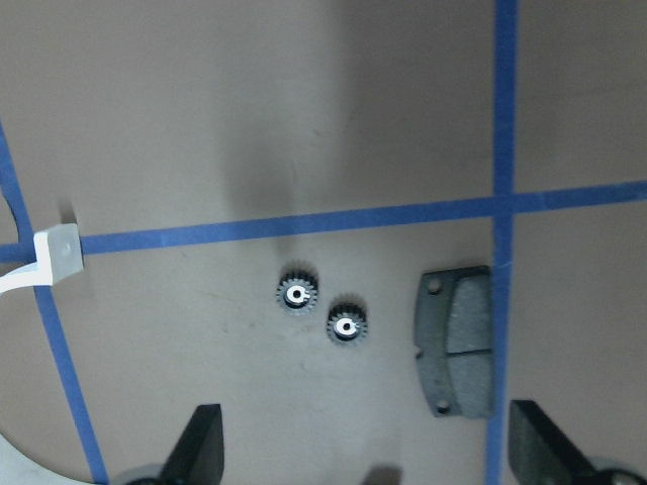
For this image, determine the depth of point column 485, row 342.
Approximately 24.4 centimeters.
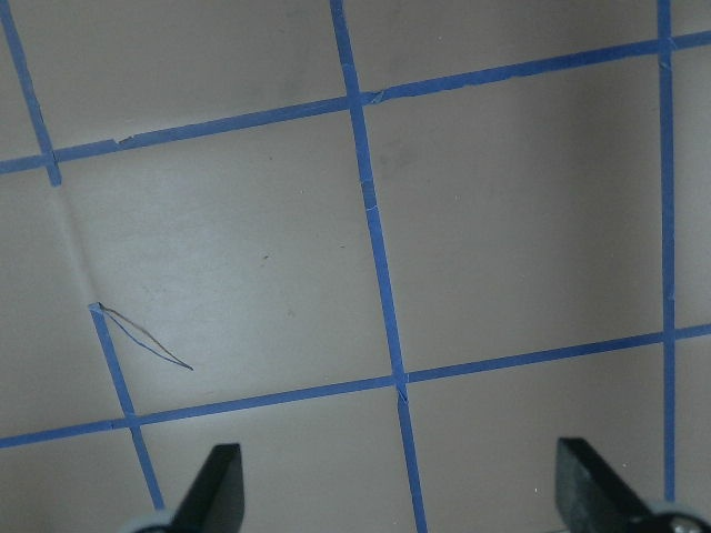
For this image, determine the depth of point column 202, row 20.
Approximately 38.3 centimeters.
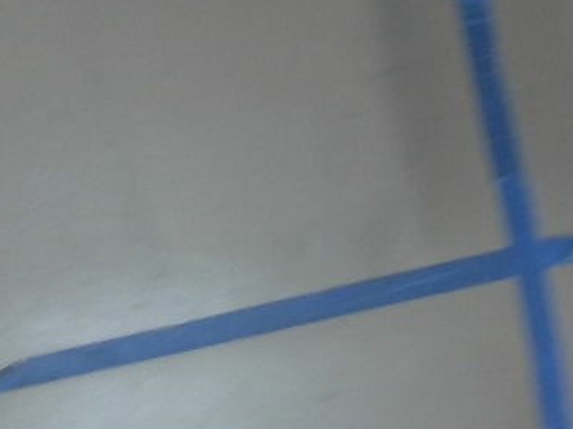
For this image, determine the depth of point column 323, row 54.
Approximately 25.1 centimeters.
